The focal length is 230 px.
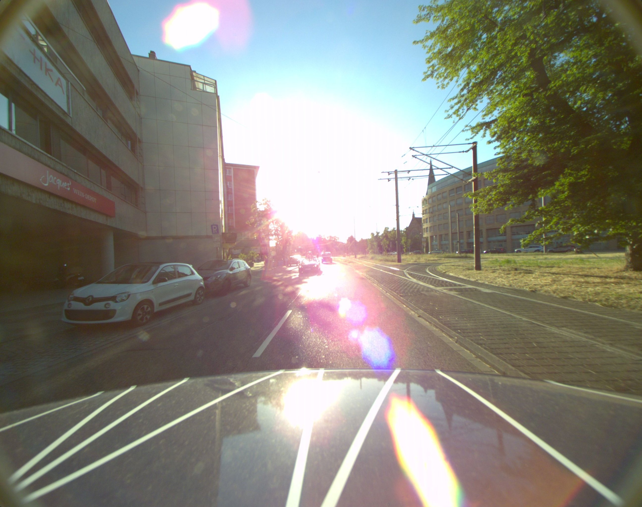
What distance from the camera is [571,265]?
11.4 metres

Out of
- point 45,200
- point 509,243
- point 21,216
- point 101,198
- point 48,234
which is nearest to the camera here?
point 45,200

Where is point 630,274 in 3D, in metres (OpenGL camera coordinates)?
(10.29, -0.62, -7.52)

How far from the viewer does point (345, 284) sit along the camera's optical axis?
38.9 ft

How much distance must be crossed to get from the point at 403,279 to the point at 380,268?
7401mm

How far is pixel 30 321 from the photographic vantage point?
636 centimetres

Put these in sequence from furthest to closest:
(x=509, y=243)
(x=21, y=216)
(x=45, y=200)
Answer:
(x=509, y=243) > (x=21, y=216) > (x=45, y=200)

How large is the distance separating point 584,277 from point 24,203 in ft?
63.3

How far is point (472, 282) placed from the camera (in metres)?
10.0

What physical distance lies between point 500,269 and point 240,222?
48797 mm

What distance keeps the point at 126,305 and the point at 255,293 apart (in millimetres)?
5778

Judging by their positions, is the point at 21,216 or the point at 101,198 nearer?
the point at 21,216

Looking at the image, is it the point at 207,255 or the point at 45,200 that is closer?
the point at 45,200

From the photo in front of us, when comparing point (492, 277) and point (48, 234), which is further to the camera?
point (48, 234)

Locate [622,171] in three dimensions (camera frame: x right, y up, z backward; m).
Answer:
(9.97, 2.81, -7.49)

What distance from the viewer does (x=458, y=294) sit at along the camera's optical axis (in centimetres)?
785

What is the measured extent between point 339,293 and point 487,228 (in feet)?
234

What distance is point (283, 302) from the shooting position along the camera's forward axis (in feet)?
27.2

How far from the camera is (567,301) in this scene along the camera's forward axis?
6001 mm

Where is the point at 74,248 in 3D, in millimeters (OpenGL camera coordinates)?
(-18785, 563, -17092)

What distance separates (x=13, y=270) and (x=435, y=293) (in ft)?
89.5

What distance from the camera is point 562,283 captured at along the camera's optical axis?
7.50 meters

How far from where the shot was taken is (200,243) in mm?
19617
